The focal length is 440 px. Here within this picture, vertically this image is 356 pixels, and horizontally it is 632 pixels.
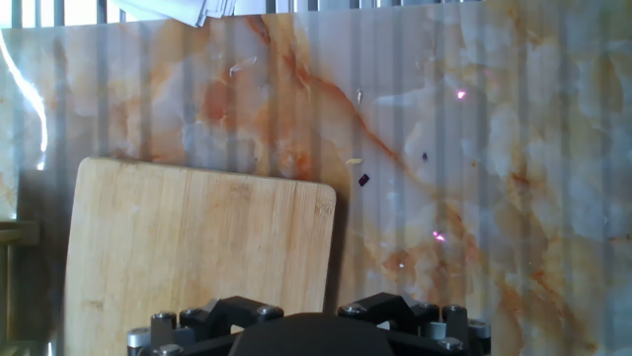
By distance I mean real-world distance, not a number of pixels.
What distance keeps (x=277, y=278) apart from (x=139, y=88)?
22.0 cm

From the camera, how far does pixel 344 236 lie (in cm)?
42.6

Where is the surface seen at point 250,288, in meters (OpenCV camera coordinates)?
(-0.063, 0.104, 0.407)

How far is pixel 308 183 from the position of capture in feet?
1.340

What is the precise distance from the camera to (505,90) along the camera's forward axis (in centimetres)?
43.0

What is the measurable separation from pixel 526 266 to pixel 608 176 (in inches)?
4.63

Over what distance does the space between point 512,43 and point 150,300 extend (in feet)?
1.357

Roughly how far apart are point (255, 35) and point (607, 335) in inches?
17.55

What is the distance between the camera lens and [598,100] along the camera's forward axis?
1.416 ft

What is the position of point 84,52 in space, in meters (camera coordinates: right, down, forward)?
(-0.220, -0.113, 0.421)

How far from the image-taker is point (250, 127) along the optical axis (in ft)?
1.391

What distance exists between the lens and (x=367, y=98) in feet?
1.399

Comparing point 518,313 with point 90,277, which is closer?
point 90,277

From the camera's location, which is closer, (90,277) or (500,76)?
(90,277)

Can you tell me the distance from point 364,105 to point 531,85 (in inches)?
6.35

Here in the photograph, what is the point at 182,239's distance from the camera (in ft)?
1.328

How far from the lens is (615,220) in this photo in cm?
43.2

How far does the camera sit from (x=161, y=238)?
40.4 cm

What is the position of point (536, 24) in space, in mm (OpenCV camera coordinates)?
(209, -143, 430)

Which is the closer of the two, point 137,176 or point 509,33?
point 137,176

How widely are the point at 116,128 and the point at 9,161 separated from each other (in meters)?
0.104
